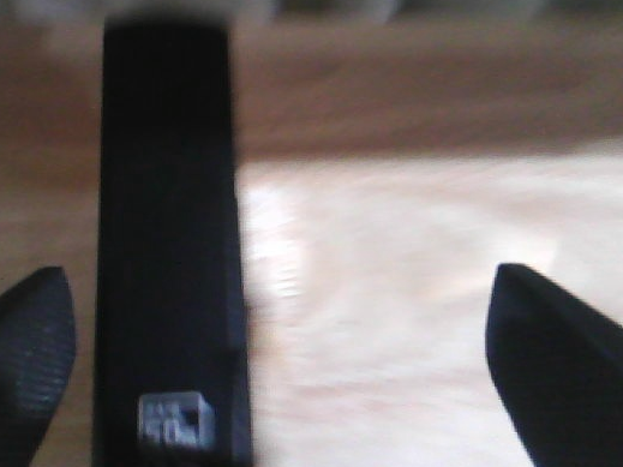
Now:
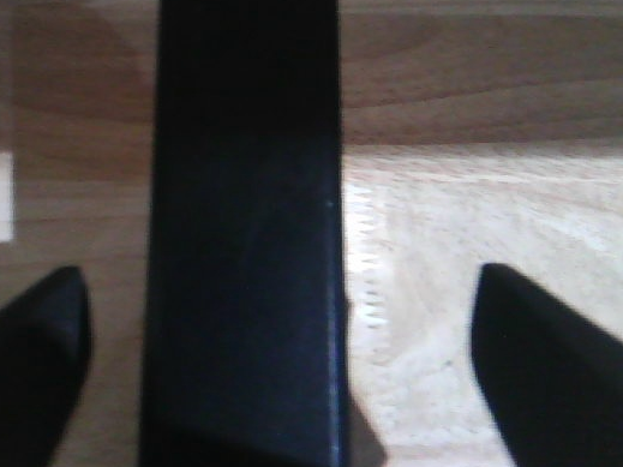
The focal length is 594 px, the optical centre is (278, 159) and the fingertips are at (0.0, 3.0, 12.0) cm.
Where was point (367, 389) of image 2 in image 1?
[283, 346]
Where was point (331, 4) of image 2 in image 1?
[225, 52]
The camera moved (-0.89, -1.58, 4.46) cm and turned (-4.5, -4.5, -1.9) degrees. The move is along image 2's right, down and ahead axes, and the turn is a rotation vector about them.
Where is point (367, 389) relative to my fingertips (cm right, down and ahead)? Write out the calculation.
In image 1: (283, 346)
Lens distortion: small
Without the rotation = (283, 346) rotated by (4.5, 4.5, 1.9) degrees = (324, 297)
Shift in y = 297 - 389 = -92 px
Pixels from centre = 297 - 159 = 138 px
Depth = (focal length · move down - pixels from centre · move ahead) / shift = (594 · (-1.58) - 138 · 4.46) / (-92) = (-938.52 - 615.48) / (-92) = -1554 / (-92) = 16.9 cm
Right of the camera = (x - centre x) · depth / focal length = (367 - 278) · 16.9 / 594 = 2.5 cm
Down from the camera = (y - centre y) · depth / focal length = (389 - 159) · 16.9 / 594 = 6.5 cm
From the fingertips = (right, down, depth) - fingertips = (2.5, 6.5, 16.9) - (0.0, 3.0, 12.0) = (2.5, 3.5, 4.9) cm
Between the fingers? no
